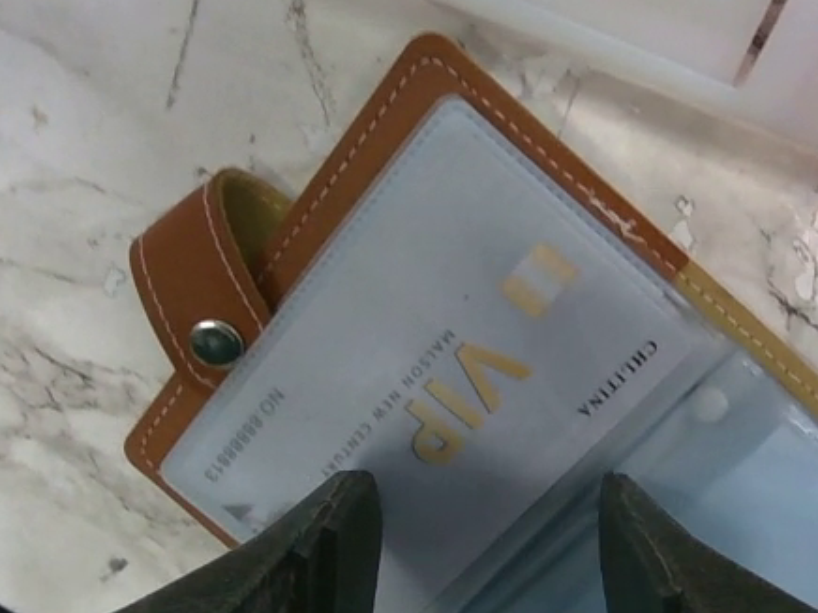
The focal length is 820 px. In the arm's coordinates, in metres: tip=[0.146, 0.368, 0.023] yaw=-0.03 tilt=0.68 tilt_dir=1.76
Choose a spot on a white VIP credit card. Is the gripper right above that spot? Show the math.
White VIP credit card: at (473, 336)
Where the gripper would land: (486, 492)
Gap right in the picture: about 0.000 m
Gap up in the picture: about 0.029 m
Picture right, in the arm's axes = (cos(yaw), sin(yaw)) = (cos(-0.03), sin(-0.03)) = (1.000, -0.030)
Picture up, in the arm's axes = (-sin(yaw), cos(yaw)) = (0.030, 1.000)
Move = gap right * picture right + gap up * picture up = 0.000 * (1.000, -0.030) + 0.029 * (0.030, 1.000) = (0.001, 0.029) m
Goal = tip + move = (0.146, 0.368) + (0.001, 0.029) = (0.147, 0.397) m
Distance to move = sqrt(0.001^2 + 0.029^2) = 0.029 m
Lined up (within 0.02 m)? 0.029 >= 0.02, so no
